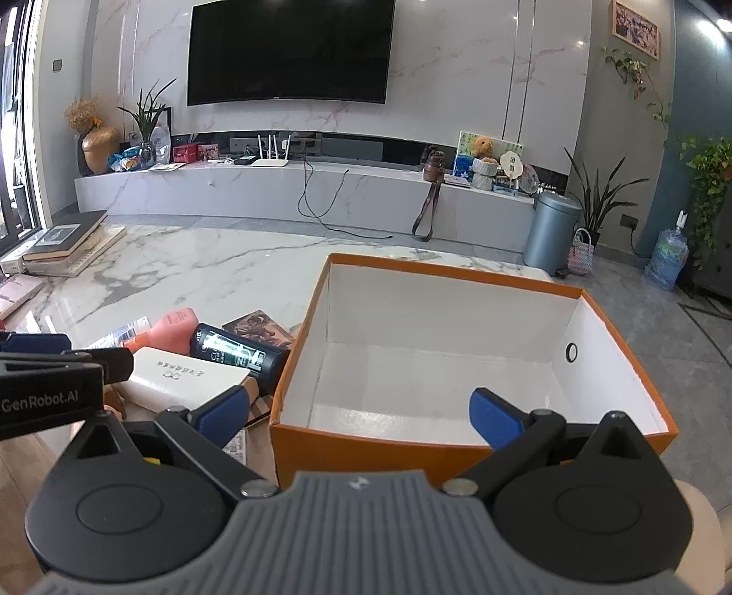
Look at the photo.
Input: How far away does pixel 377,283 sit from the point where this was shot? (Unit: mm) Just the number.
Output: 360
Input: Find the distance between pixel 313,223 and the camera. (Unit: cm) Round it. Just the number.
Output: 187
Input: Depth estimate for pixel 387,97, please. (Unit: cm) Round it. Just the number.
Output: 167
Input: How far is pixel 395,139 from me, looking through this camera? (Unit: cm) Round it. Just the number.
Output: 184
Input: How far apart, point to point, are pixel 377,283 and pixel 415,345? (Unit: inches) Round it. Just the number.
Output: 4
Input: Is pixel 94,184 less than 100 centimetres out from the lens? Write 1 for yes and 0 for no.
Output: 0
